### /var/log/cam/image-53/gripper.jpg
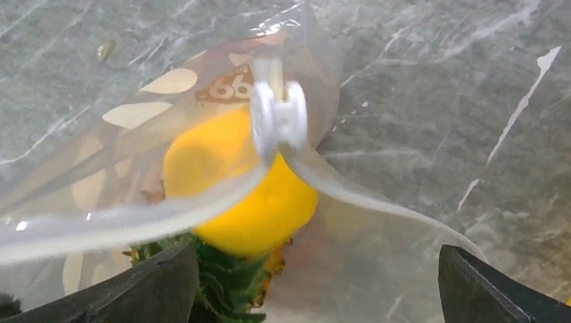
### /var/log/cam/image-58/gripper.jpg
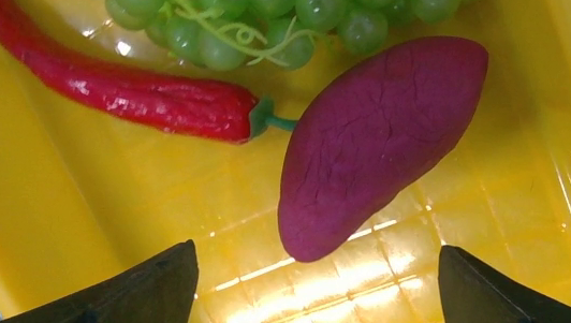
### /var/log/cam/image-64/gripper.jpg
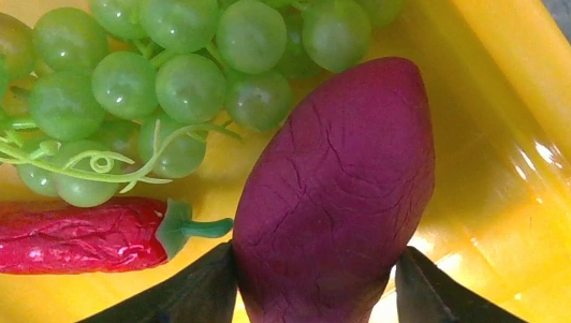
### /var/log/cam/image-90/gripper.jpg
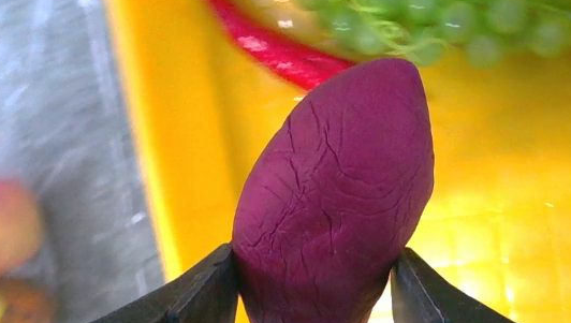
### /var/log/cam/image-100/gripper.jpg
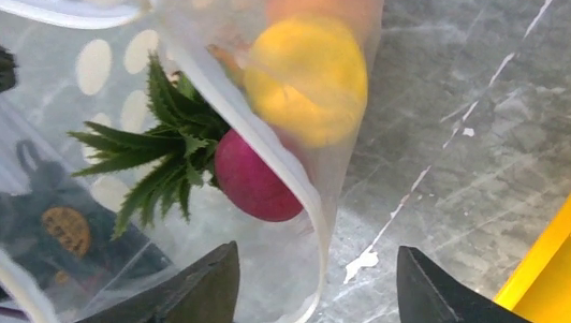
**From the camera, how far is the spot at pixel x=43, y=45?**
It's 54.4 cm away.

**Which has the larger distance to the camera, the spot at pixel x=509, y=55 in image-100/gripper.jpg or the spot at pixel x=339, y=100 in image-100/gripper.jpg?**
My answer is the spot at pixel x=509, y=55 in image-100/gripper.jpg.

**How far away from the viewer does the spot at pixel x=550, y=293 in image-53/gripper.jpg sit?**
I'd estimate 30.5 cm.

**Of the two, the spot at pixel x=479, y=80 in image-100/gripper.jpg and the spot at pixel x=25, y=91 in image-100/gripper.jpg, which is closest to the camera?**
I'd say the spot at pixel x=479, y=80 in image-100/gripper.jpg.

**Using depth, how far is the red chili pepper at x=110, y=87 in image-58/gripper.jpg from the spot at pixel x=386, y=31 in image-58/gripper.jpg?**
Estimated: 11.4 cm.

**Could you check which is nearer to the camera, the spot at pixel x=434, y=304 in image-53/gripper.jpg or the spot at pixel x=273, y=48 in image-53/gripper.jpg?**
The nearer one is the spot at pixel x=434, y=304 in image-53/gripper.jpg.

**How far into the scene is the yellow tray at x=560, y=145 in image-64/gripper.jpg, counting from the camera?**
The camera is 8.4 cm from the yellow tray at x=560, y=145 in image-64/gripper.jpg.

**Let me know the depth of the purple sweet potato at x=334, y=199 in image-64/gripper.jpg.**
About 11.4 cm from the camera.

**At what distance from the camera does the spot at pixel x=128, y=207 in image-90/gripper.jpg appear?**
36.3 cm from the camera.

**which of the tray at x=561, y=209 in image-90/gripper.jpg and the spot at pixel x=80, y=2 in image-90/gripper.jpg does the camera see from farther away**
the spot at pixel x=80, y=2 in image-90/gripper.jpg

